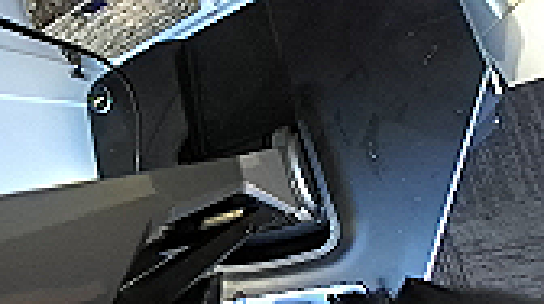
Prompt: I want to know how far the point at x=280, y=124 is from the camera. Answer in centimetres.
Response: About 44.6 cm

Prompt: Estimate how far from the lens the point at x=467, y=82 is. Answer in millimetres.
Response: About 335 mm

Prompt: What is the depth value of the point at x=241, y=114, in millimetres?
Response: About 474 mm

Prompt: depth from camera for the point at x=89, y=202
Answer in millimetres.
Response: About 120 mm

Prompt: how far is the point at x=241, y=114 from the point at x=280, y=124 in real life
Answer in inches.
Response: About 2.8 in

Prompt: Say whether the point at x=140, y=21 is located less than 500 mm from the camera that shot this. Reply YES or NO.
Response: NO

